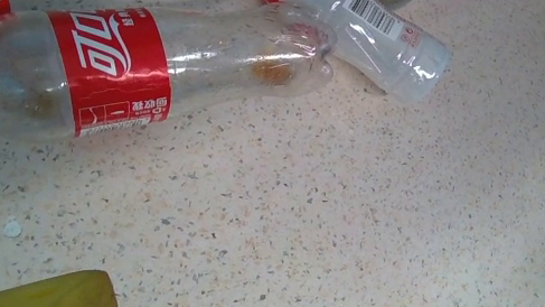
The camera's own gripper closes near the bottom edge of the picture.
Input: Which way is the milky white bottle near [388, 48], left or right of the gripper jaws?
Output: right
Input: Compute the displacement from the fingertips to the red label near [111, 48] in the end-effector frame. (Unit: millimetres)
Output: left by 102, up by 18, forward by 128
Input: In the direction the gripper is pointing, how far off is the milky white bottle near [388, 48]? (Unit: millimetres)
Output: 236
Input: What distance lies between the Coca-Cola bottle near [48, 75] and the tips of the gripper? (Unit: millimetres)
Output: 166
